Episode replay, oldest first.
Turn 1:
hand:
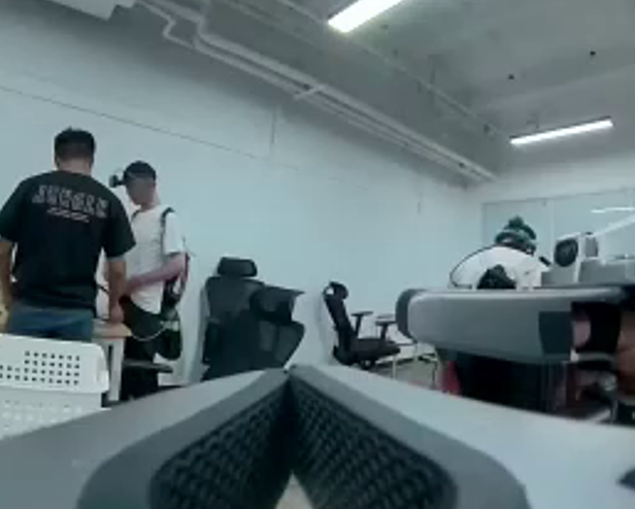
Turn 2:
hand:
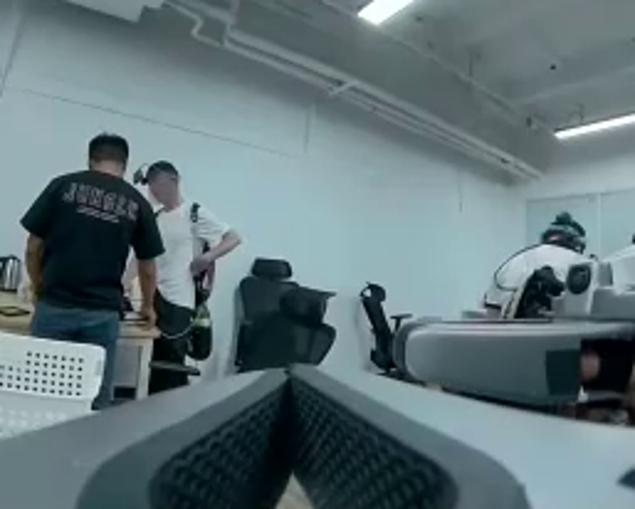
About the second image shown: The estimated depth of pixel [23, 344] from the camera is 0.58 m.
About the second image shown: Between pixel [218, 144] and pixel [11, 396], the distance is 2.96 m.
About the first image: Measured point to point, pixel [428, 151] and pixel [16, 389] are 5.18 m apart.
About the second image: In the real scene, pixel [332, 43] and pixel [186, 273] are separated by 2.80 m, point to point.
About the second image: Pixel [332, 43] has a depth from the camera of 3.47 m.
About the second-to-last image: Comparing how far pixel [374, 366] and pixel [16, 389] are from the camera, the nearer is pixel [16, 389].
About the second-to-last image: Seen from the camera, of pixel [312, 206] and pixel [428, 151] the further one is pixel [428, 151].
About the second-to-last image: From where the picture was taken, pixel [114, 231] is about 1.52 m away.
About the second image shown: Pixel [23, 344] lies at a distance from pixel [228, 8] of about 2.81 m.
